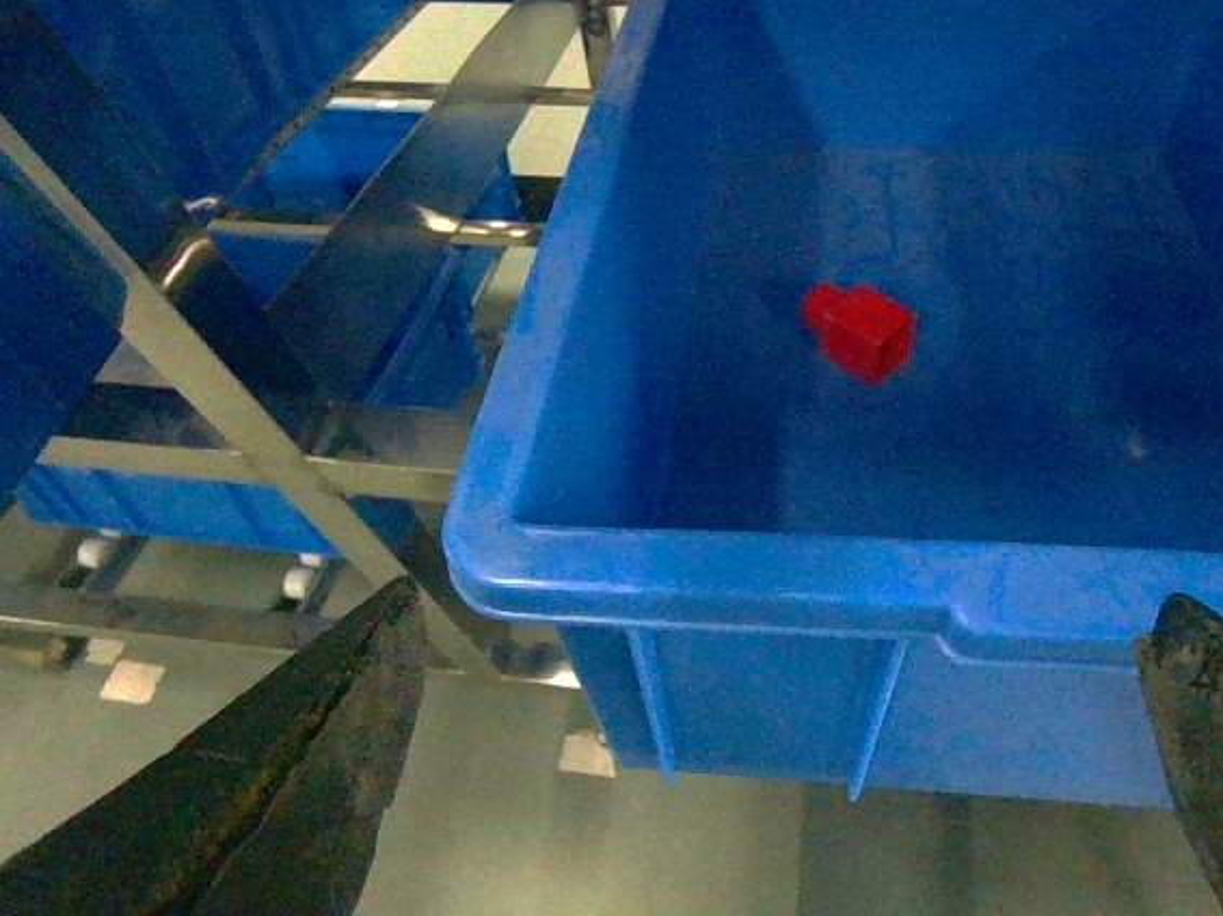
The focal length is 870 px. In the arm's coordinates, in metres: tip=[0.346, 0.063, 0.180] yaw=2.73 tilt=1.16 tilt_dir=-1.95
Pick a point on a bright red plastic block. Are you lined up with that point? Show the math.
Bright red plastic block: pixel (867, 331)
Going straight down, the gripper lands at: (778, 900)
Error right in the picture: about 0.053 m
Error up in the picture: about 0.260 m
Picture right, in the arm's axes = (cos(yaw), sin(yaw)) = (cos(2.73), sin(2.73)) = (-0.916, 0.400)
Picture up, in the arm's axes = (-sin(yaw), cos(yaw)) = (-0.400, -0.916)
Move = error right * picture right + error up * picture up = 0.053 * (-0.916, 0.400) + 0.260 * (-0.400, -0.916) = (-0.153, -0.217) m
New position = tip + move = (0.346, 0.063) + (-0.153, -0.217) = (0.193, -0.154) m
Length of the move = sqrt((-0.153)^2 + (-0.217)^2) = 0.266 m
Lined up (within 0.02 m)? 0.266 >= 0.02, so no
